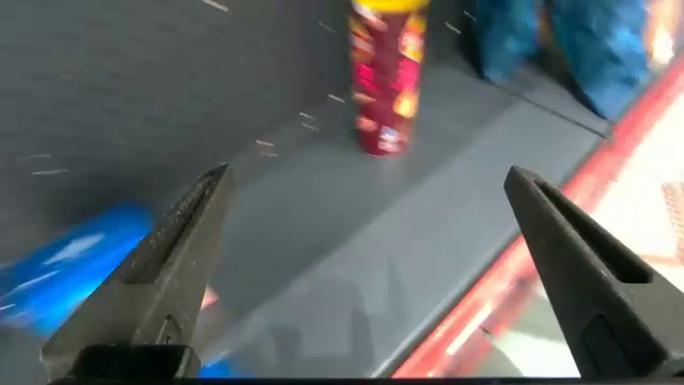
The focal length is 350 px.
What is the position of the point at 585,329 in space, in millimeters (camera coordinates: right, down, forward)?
(59, 32, 85)

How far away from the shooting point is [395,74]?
0.407 meters

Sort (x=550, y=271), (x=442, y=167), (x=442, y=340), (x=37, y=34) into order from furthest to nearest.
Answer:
(x=442, y=167) > (x=442, y=340) > (x=37, y=34) > (x=550, y=271)

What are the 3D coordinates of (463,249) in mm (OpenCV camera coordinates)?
(128, 53, 369)

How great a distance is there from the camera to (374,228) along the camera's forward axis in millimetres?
387

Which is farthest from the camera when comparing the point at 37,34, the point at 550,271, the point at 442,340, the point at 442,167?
the point at 442,167

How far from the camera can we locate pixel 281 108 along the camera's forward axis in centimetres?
39.8

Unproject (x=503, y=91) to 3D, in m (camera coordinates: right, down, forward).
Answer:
(0.243, -0.159, 0.523)

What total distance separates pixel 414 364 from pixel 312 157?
0.259 m

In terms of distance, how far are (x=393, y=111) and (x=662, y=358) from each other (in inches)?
15.25

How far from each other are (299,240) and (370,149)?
0.492 feet

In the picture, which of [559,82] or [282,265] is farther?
[559,82]

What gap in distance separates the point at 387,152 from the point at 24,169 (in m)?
0.353

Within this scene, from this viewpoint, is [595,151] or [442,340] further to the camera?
[595,151]

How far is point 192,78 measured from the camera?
0.314 meters

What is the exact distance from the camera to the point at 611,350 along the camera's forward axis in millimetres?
76

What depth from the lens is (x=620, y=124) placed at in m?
0.481

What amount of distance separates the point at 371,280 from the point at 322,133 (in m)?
0.208

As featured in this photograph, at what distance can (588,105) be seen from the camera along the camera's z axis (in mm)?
506

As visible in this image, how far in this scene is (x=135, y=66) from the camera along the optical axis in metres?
0.279

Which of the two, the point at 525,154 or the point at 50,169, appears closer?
the point at 50,169

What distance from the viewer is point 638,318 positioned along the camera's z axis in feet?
0.228

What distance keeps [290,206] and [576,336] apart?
1.114 feet
